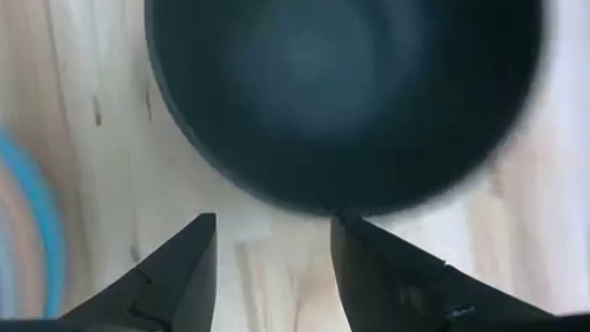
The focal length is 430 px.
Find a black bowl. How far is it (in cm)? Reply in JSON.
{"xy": [344, 23], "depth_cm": 21.2}
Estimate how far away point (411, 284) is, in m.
0.068
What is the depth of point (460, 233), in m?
0.239
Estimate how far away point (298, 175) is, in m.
0.177
